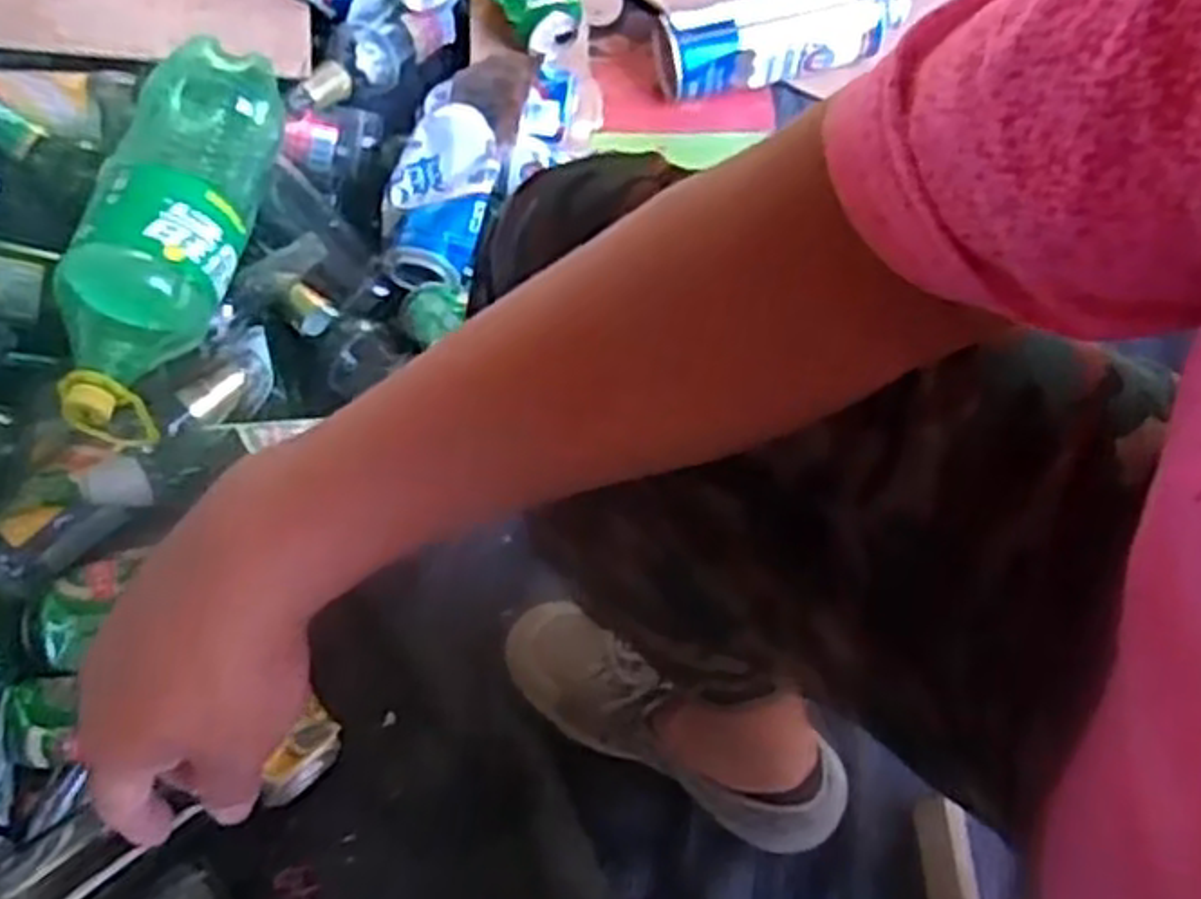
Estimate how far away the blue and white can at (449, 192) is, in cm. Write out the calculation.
Endpoints: (468, 104), (414, 267)
Real size ≈ 14.7 cm
Size in the image = √((468 - 414)² + (267 - 104)²) = 172 px
Focal length ≈ 1160 px
Depth = focal length × real size / size in the image = 1160 × 14.7 / 172 = 99.1 cm
